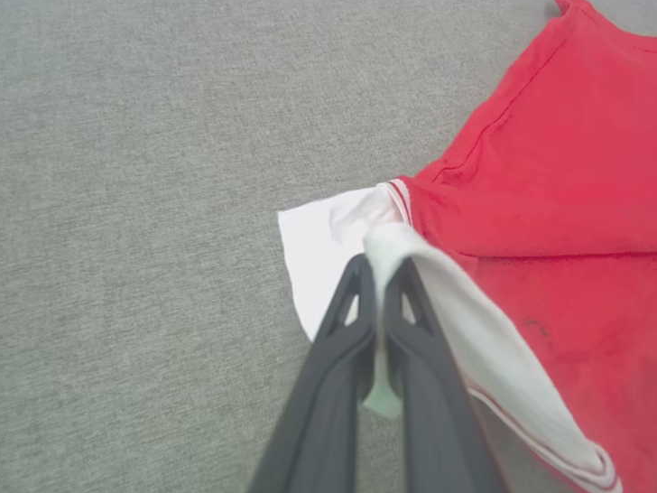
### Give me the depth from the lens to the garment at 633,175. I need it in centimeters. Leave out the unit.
24.6

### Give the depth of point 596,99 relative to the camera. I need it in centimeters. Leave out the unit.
27.5

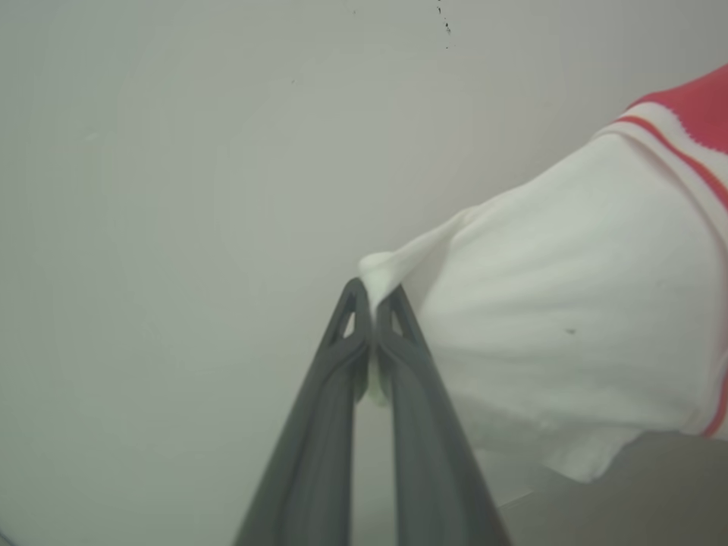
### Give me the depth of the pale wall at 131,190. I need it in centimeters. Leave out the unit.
40.8

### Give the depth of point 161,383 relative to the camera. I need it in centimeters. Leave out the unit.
47.5

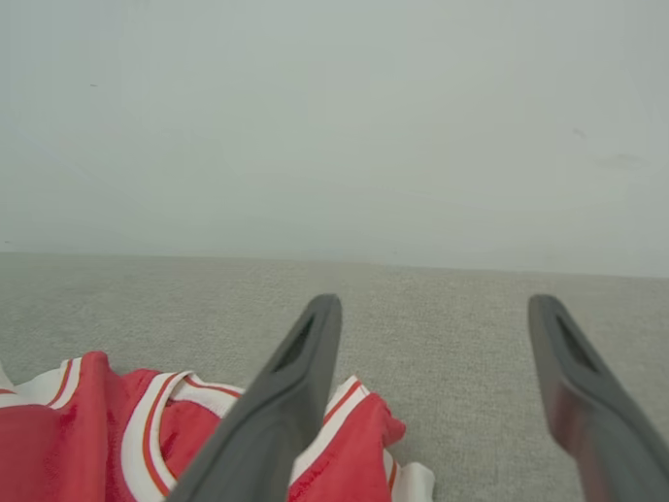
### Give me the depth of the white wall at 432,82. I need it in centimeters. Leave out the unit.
51.6

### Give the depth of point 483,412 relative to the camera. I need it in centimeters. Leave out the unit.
25.3

